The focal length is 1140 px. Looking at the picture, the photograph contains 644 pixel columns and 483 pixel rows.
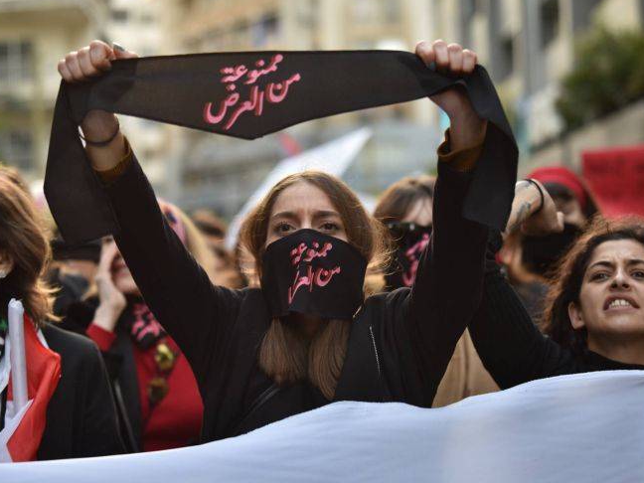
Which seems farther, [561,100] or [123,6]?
[123,6]

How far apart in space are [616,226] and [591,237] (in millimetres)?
86

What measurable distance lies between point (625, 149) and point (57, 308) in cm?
355

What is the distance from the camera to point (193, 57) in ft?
8.15

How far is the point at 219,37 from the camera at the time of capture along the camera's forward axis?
56842 millimetres

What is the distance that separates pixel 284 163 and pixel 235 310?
21.0ft

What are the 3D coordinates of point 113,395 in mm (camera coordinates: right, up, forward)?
(-637, -470, 3476)

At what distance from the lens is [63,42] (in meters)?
40.8

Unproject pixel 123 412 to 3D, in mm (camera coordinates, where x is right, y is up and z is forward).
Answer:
(-595, -514, 3408)

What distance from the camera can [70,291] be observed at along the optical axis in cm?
432

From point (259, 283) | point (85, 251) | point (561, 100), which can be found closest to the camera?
point (259, 283)

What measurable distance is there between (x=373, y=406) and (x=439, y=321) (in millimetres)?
281

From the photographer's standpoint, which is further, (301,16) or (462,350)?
(301,16)

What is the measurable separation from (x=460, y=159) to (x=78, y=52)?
846mm

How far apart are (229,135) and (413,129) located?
45511 mm

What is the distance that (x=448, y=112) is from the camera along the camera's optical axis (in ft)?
7.82

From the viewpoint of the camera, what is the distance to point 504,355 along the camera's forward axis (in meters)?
2.87

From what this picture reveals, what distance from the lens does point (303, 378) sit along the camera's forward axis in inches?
102

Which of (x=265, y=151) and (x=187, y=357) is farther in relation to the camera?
(x=265, y=151)

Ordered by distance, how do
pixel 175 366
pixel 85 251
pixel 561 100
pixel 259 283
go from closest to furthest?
pixel 259 283
pixel 175 366
pixel 85 251
pixel 561 100

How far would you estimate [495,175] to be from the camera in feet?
7.78

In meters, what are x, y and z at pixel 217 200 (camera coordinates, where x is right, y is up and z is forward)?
(-4.95, 1.95, 53.67)

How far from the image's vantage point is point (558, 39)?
2553 cm
